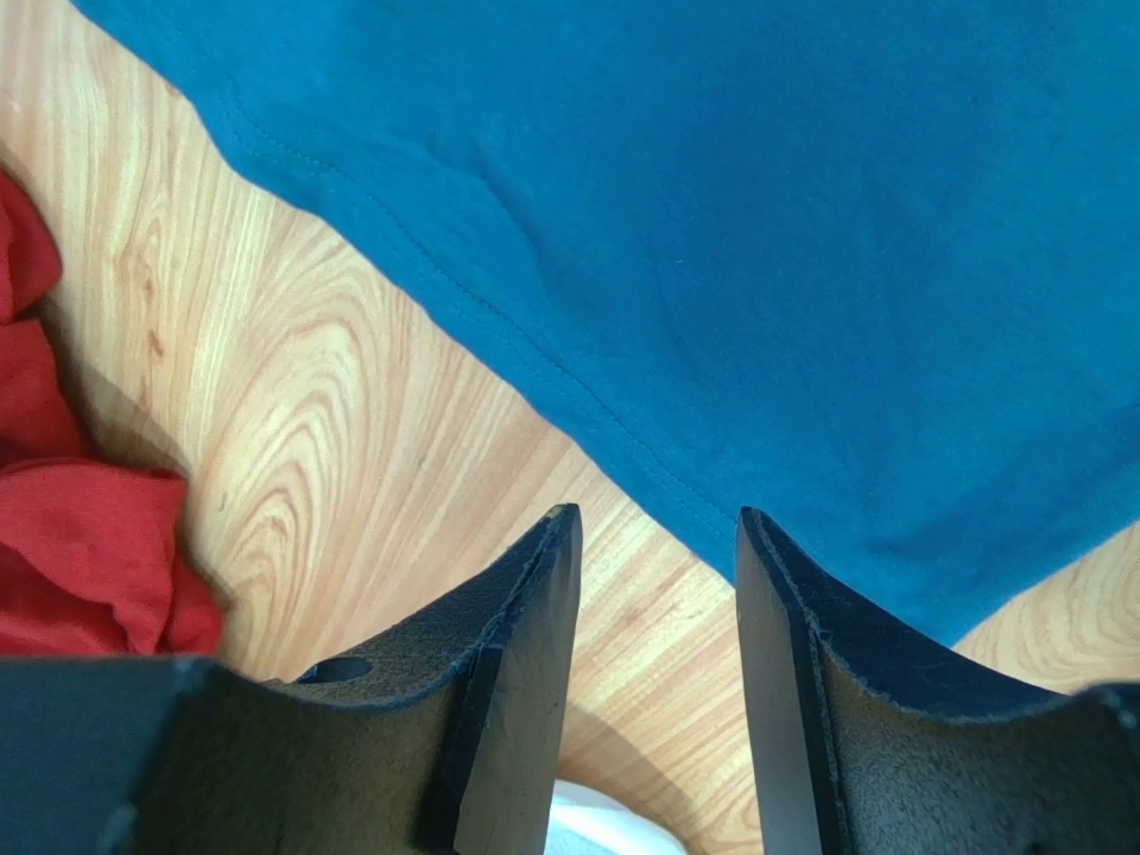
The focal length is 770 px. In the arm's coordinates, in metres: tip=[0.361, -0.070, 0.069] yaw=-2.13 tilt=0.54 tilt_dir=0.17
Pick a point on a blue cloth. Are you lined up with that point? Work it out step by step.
Blue cloth: pixel (918, 265)
Going straight down, the gripper lands at: (746, 410)
Error right in the picture: about 0.036 m
Error up in the picture: about 0.042 m
Picture right, in the arm's axes = (cos(yaw), sin(yaw)) = (cos(-2.13), sin(-2.13)) = (-0.531, -0.848)
Picture up, in the arm's axes = (-sin(yaw), cos(yaw)) = (0.848, -0.531)
Move = error right * picture right + error up * picture up = 0.036 * (-0.531, -0.848) + 0.042 * (0.848, -0.531) = (0.017, -0.053) m
New position = tip + move = (0.361, -0.070) + (0.017, -0.053) = (0.378, -0.123) m
Distance to move = sqrt(0.017^2 + (-0.053)^2) = 0.056 m
Lined up (within 0.02 m)? 0.056 >= 0.02, so no
